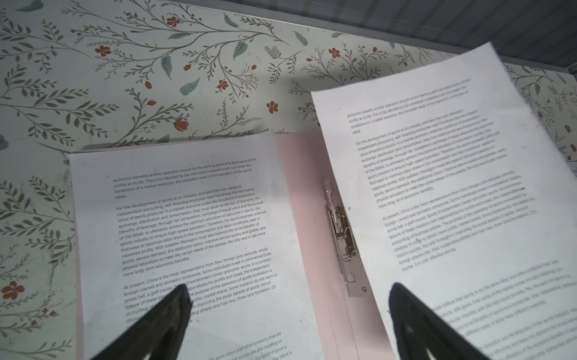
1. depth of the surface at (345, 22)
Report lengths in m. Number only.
0.376
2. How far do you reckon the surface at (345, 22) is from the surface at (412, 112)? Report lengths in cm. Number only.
26.3
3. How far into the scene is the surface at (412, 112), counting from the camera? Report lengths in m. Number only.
0.215
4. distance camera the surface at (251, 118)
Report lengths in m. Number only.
0.269
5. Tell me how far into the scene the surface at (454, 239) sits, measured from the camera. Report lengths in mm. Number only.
193
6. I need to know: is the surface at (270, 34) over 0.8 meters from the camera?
No
